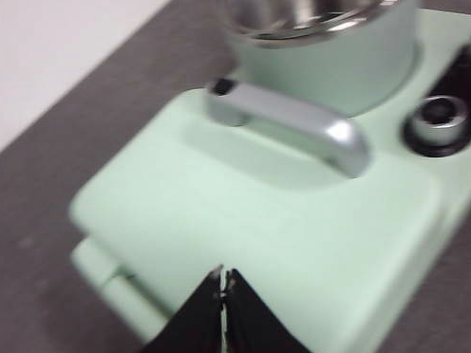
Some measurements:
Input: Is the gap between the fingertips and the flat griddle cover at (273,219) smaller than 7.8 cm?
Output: no
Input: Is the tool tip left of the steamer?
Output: yes
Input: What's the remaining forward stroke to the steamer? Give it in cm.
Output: ~21.3 cm
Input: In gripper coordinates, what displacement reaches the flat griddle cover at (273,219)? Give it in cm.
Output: right: 3.3 cm, then down: 5.5 cm, then forward: 15.8 cm
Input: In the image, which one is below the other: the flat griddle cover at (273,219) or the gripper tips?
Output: the gripper tips
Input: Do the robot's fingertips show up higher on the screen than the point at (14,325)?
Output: yes
